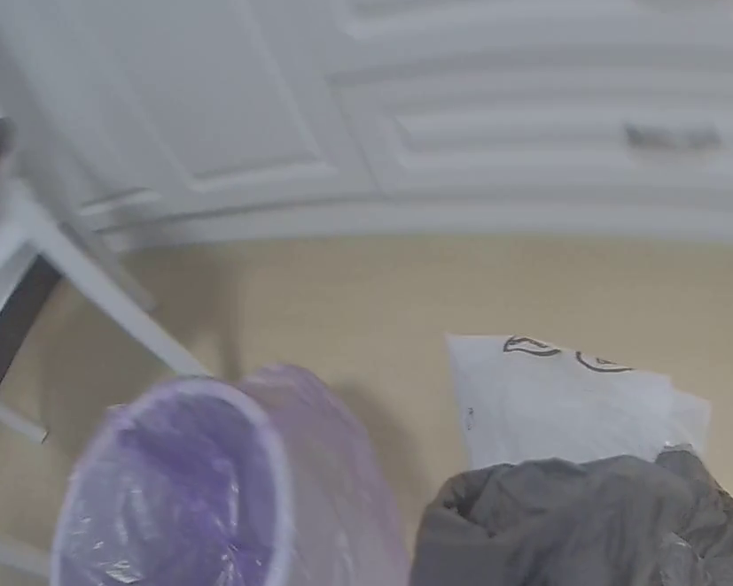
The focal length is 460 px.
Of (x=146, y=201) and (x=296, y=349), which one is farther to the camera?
(x=146, y=201)

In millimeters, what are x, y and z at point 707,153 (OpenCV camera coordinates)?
(375, -180, 429)

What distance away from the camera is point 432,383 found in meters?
0.552

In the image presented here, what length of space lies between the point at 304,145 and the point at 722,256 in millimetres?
603

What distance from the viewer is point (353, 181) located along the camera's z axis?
27.46 inches

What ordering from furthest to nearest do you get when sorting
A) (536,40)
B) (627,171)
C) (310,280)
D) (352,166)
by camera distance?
(310,280), (352,166), (627,171), (536,40)

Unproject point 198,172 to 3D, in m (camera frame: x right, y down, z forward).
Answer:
(-0.286, -0.202, 0.799)

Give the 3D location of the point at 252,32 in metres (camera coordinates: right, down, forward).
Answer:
(-0.154, -0.312, 0.553)

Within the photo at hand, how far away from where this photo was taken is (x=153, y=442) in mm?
371

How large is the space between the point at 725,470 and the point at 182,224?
0.994 m

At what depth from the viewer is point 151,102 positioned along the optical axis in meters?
0.700

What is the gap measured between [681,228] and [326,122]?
19.62 inches

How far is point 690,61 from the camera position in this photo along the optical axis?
1.204ft

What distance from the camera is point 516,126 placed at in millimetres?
524

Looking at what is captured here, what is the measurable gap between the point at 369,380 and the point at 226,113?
42.7 cm

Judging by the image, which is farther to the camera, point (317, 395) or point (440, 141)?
point (440, 141)

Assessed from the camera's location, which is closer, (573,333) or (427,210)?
(573,333)

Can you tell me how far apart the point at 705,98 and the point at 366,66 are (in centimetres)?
38.2

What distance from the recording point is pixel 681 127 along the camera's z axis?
0.425 metres

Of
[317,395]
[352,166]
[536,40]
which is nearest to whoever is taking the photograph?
[317,395]

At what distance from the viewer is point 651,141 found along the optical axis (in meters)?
0.456

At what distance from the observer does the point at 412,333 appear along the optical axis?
2.012 feet

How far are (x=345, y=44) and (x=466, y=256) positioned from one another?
1.067 ft
